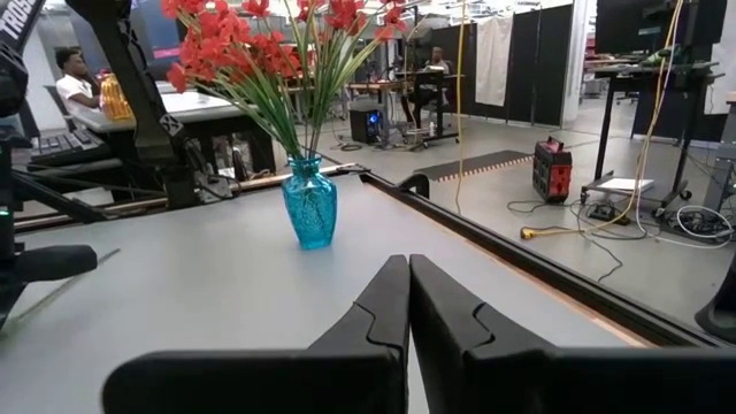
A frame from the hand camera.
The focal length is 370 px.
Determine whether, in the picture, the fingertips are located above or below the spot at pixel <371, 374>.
Above
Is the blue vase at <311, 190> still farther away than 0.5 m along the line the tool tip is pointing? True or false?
False
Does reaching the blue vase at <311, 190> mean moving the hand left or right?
Left
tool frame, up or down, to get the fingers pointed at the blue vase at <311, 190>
Down
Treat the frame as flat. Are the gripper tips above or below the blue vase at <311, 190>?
Below
